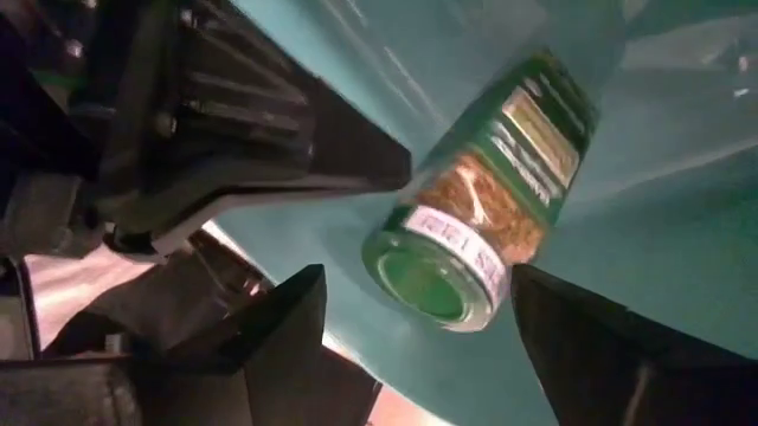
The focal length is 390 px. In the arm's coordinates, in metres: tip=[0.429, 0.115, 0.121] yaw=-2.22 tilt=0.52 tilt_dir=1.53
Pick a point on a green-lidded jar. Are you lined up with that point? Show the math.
Green-lidded jar: at (481, 225)
Where the gripper would land: (425, 279)
Error right in the image ≈ 0.011 m
Error up in the image ≈ 0.017 m
Image right, in the arm's axes = (cos(yaw), sin(yaw)) = (cos(-2.22), sin(-2.22)) = (-0.605, -0.797)
Image up, in the arm's axes = (-sin(yaw), cos(yaw)) = (0.797, -0.605)
Move = error right × image right + error up × image up = 0.011 × (-0.605, -0.797) + 0.017 × (0.797, -0.605) = (0.007, -0.019) m
Target = tip + move = (0.429, 0.115) + (0.007, -0.019) = (0.436, 0.096) m
Distance to move = √(0.007² + (-0.019)²) = 0.02025 m
Lined up (within 0.02 m)? 0.02025 ≥ 0.02, so no
